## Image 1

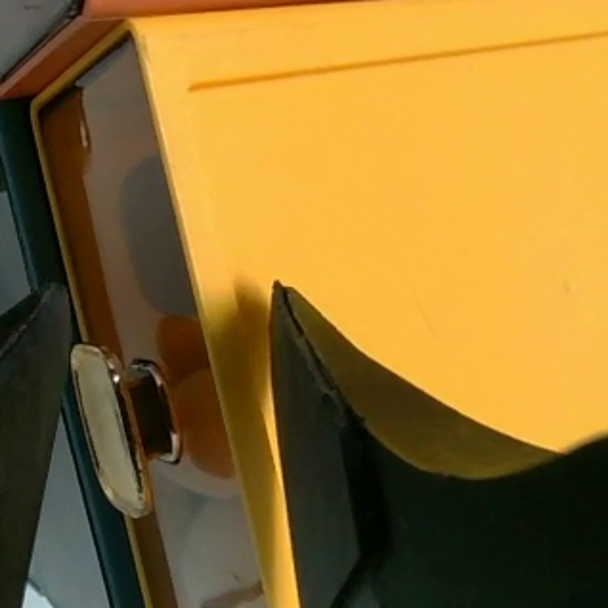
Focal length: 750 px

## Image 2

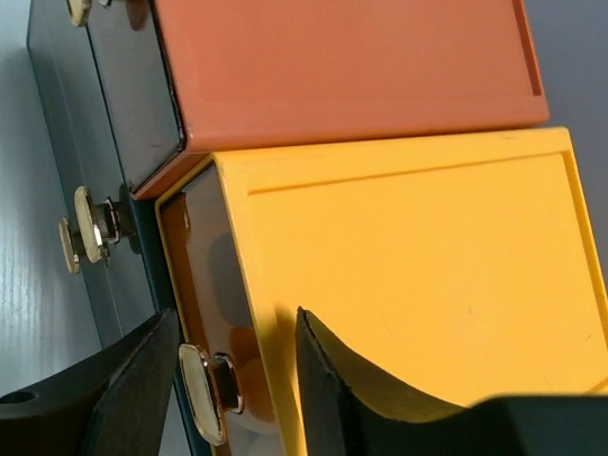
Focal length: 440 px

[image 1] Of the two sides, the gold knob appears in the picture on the left.
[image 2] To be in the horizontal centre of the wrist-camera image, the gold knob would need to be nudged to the right.
